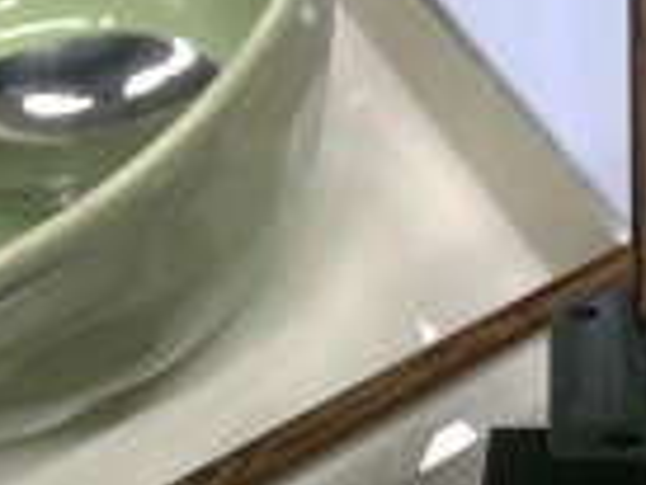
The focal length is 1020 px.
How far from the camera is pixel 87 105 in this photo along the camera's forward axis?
0.165 meters

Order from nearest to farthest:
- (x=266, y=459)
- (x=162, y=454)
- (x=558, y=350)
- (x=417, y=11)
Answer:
(x=558, y=350) → (x=266, y=459) → (x=162, y=454) → (x=417, y=11)

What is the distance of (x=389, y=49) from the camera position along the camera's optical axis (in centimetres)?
19.3

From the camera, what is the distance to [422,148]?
182 mm

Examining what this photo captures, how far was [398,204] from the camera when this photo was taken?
0.177 m

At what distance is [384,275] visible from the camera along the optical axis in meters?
0.170

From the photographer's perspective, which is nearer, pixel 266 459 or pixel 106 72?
pixel 266 459

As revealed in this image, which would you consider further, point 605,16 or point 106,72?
point 605,16

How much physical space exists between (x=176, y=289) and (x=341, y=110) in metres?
0.073

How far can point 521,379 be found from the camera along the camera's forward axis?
15.4 centimetres

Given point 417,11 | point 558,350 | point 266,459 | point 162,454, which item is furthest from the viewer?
point 417,11

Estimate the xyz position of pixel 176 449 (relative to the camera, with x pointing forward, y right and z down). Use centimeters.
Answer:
(16.0, -2.1, 3.1)

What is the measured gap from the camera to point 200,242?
124mm

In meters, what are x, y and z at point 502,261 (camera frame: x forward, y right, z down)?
(0.167, 0.029, 0.003)

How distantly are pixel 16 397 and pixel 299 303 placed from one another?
0.052m

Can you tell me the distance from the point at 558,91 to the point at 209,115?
0.094m

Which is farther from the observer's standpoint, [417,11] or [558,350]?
[417,11]

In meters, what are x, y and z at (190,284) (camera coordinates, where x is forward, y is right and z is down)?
(0.130, -0.015, 0.005)

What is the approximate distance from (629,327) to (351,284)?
7.8 centimetres

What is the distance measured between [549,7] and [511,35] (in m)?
0.010

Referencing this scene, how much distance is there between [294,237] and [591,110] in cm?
5.7

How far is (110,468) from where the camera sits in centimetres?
16.0

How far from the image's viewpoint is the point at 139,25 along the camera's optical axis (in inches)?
7.65
